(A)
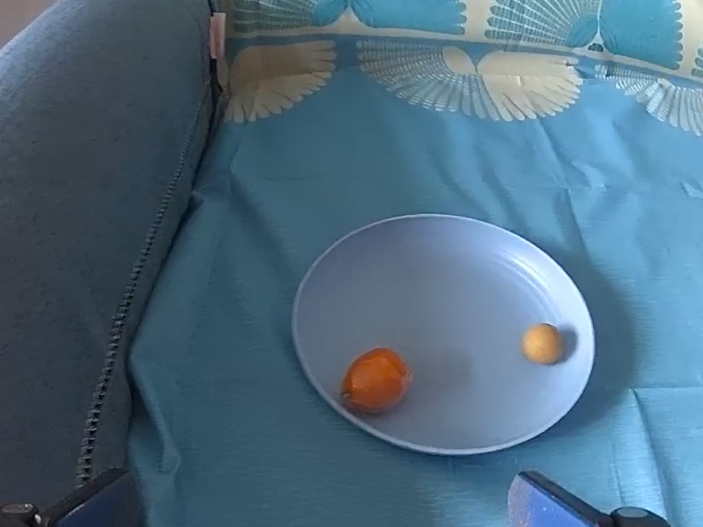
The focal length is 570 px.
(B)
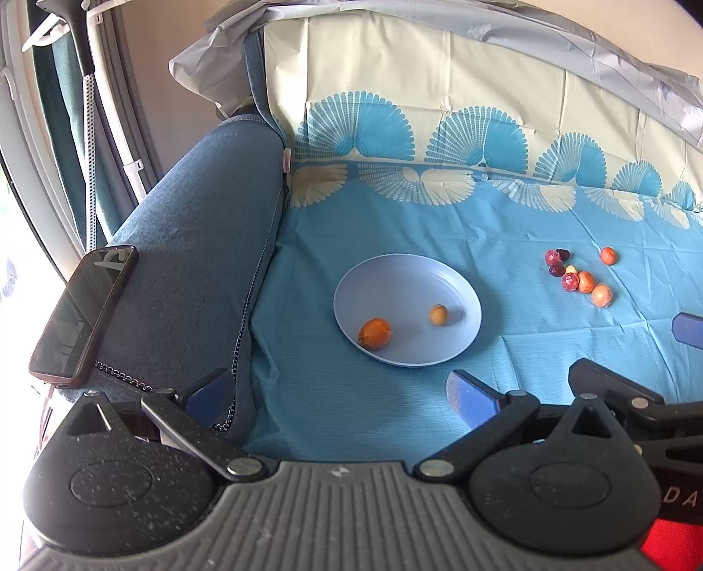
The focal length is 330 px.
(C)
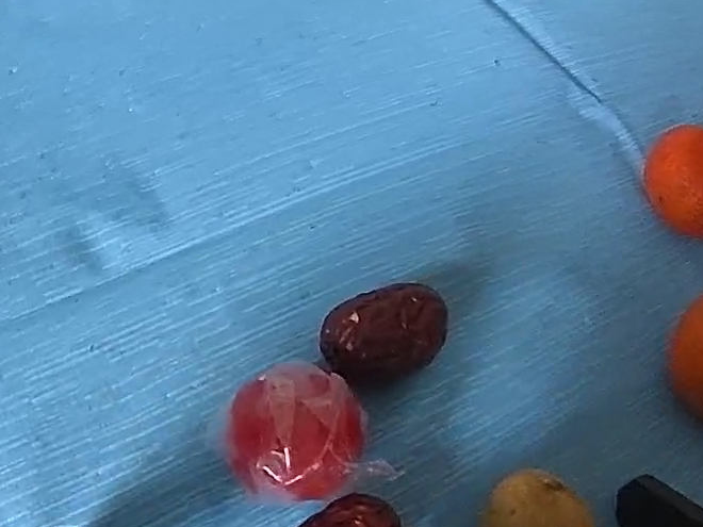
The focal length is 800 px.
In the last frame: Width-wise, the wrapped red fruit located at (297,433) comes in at 2.9 cm.
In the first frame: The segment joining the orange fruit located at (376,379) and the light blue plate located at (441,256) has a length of 13.5 cm.
